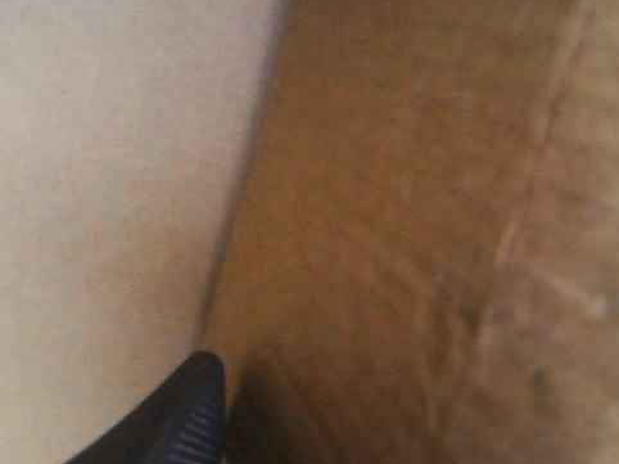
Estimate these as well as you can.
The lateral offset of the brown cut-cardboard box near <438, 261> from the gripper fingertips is 13 mm to the right.
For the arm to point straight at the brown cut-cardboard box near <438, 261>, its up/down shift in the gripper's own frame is 42 mm up.
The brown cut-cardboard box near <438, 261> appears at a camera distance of 79 mm.
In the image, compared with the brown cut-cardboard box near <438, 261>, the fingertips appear lower.
